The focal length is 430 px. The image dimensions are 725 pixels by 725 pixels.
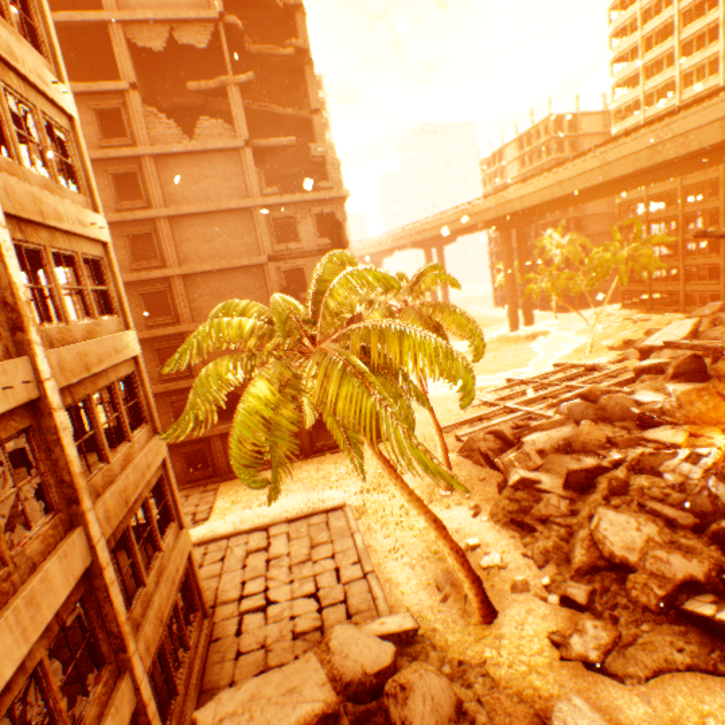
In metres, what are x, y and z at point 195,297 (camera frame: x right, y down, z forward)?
(-9.32, -3.63, 24.96)

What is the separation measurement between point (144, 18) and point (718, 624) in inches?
1284

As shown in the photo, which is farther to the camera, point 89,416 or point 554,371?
point 554,371

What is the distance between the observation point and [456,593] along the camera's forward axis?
13373 mm

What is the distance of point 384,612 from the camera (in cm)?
1286

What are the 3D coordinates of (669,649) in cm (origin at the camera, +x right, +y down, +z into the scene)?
(736, 686, 985)

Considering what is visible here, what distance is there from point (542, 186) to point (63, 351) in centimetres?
5252

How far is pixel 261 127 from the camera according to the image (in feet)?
96.3

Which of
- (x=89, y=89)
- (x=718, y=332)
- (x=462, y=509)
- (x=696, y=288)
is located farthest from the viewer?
(x=696, y=288)

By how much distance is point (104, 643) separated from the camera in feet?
26.1

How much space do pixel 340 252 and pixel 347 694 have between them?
11550 millimetres

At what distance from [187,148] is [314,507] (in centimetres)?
1964

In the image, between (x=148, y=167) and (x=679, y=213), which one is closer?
(x=148, y=167)

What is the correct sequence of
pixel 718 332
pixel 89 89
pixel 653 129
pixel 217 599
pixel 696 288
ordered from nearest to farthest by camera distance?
pixel 217 599, pixel 89 89, pixel 718 332, pixel 653 129, pixel 696 288

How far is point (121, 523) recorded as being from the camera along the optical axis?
948 cm

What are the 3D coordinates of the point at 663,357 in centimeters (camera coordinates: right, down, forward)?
(2122, -36, 2893)

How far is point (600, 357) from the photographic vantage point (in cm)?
4436

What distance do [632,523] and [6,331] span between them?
51.9 ft

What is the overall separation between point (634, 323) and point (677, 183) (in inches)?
654

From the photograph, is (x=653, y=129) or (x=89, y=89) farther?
(x=653, y=129)

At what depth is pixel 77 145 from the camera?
11.2m

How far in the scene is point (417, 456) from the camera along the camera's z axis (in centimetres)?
944

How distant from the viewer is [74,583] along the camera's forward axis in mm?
7182
